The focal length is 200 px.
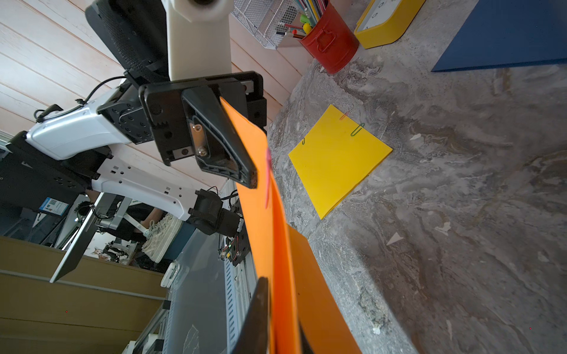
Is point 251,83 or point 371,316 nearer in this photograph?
point 251,83

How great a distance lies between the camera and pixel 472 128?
0.724 feet

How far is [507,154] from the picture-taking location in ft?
0.62

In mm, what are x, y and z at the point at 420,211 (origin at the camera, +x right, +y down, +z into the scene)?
(172, 41, 230)

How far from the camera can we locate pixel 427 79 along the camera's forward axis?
29.0 cm

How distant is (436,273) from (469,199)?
0.253 ft

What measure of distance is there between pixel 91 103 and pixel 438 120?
457 millimetres

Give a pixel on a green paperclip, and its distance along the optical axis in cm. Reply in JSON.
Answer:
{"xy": [358, 130], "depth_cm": 36.1}

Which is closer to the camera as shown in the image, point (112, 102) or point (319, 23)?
point (112, 102)

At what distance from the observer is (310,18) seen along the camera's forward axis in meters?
0.42

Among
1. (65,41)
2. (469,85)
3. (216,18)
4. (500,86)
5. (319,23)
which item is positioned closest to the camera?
(216,18)

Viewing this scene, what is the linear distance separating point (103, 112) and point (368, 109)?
406 mm

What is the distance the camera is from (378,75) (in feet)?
1.24

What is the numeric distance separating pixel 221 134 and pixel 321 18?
1.427ft

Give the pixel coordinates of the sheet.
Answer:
[260, 214]

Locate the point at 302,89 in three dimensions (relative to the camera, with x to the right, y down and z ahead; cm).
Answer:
(9.5, -25.0, 62.6)

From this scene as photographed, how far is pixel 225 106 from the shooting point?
0.13 m

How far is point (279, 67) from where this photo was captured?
0.67 metres

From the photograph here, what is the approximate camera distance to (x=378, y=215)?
26.8 centimetres
